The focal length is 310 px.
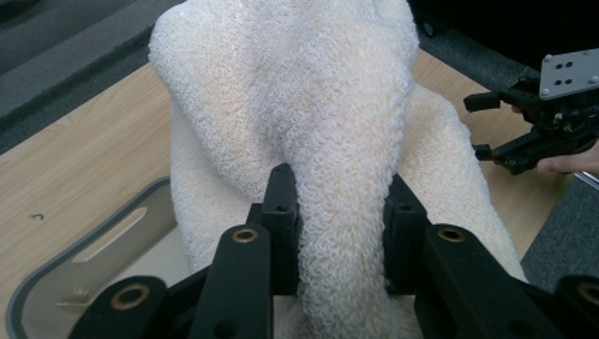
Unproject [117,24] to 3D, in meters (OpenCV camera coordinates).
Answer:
(-0.811, -0.648, 1.357)

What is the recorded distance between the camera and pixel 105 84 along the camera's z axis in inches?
49.52

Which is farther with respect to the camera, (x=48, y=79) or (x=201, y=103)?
(x=48, y=79)

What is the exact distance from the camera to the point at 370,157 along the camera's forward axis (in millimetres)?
86

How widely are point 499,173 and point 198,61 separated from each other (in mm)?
430

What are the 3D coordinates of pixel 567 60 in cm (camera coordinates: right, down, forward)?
(26.1, -10.7, 29.7)

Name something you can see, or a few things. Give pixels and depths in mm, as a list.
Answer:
- towel (339, 141): 88 mm
- tray (91, 260): 313 mm

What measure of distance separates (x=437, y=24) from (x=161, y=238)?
145.2 centimetres

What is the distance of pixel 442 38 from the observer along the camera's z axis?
1440 millimetres

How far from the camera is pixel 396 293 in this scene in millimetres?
83

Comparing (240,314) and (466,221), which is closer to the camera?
(240,314)

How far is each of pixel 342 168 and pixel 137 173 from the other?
1.326 ft

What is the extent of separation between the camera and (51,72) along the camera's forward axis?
48.21 inches

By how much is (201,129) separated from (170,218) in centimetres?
27.4

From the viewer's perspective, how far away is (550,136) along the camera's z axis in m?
0.321

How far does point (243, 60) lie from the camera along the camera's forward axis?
0.129m

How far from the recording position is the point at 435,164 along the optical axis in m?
0.116
